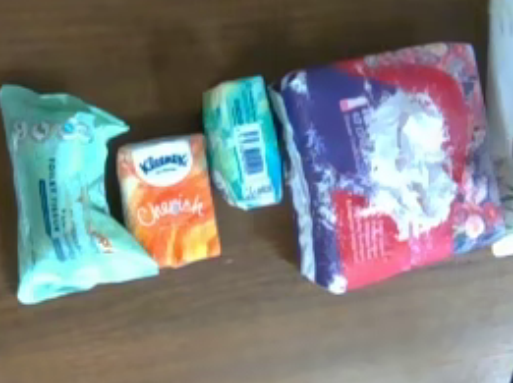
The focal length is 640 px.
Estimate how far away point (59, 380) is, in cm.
39.7
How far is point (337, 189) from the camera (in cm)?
36.8
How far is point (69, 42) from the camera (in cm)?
39.3
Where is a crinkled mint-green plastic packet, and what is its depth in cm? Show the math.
Pixel: (79, 250)
Edges: (69, 96), (88, 288)
Apparent size = √((88 - 69)² + (288 - 96)²) = 193 px
Physical size ≈ 11.1 cm
Distance = focal length × physical size / apparent size = 640 × 11.1 / 193 = 36.8 cm
